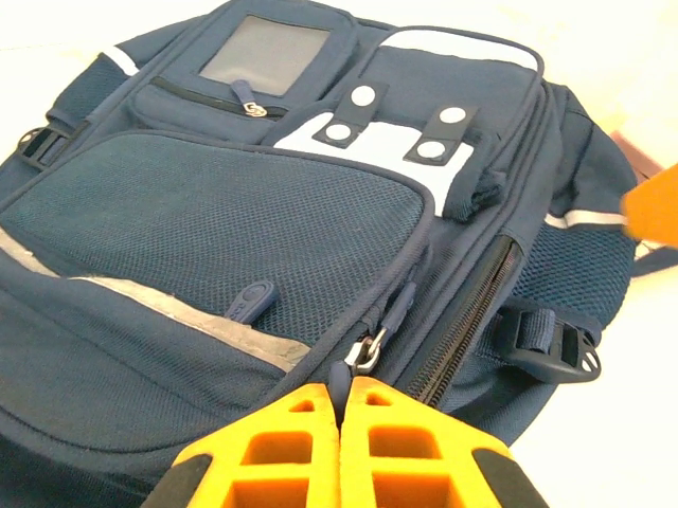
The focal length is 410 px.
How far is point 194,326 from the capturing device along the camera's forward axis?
0.155 metres

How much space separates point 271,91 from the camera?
0.282m

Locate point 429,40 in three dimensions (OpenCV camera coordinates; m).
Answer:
(0.066, -0.147, 0.286)

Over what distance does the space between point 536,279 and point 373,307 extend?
0.363ft

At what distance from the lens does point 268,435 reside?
7.1 centimetres

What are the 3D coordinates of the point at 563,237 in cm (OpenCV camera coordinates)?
(12.4, -0.8, 22.3)

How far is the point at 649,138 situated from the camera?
0.357m

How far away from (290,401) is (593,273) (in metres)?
0.188

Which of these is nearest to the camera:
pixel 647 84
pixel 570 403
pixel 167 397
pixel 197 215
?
pixel 167 397

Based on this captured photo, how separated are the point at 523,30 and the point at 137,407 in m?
0.517

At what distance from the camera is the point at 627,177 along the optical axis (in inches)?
9.43

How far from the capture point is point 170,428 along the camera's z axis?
0.135 m

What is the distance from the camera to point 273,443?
0.072 metres

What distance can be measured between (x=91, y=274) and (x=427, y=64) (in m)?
0.233

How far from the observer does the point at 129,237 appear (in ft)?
0.627

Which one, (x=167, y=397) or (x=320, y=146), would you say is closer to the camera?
(x=167, y=397)

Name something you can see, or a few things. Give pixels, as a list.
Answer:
- zipper (369, 349)

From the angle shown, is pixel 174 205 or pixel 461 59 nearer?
pixel 174 205
